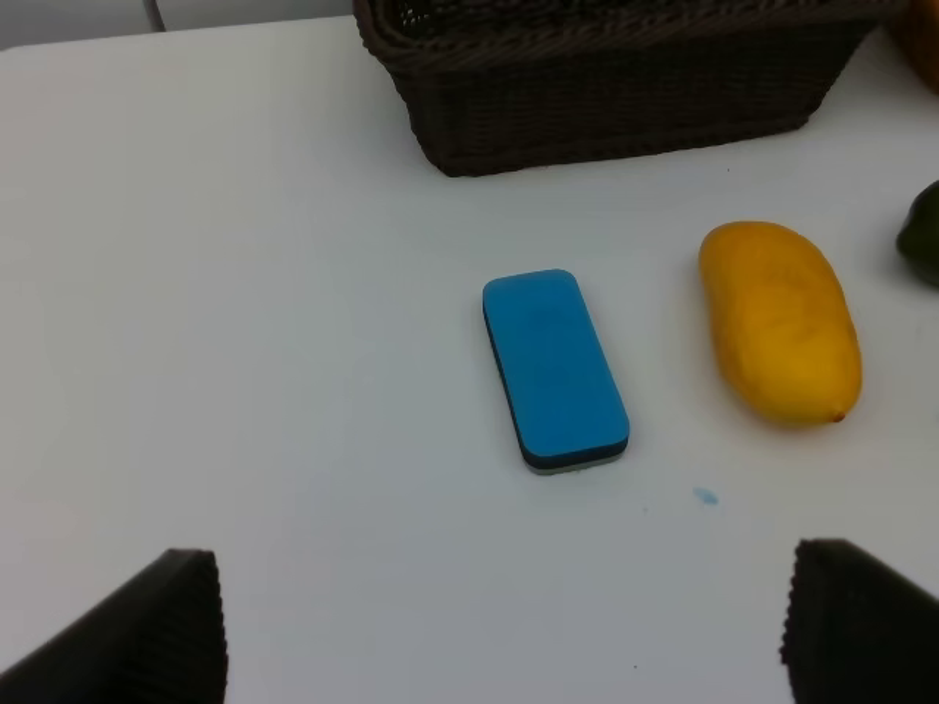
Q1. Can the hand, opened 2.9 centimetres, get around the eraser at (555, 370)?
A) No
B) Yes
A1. A

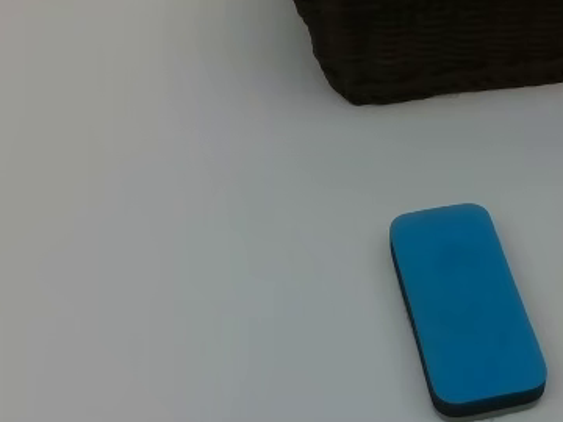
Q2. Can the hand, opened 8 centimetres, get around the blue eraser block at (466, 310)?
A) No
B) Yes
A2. B

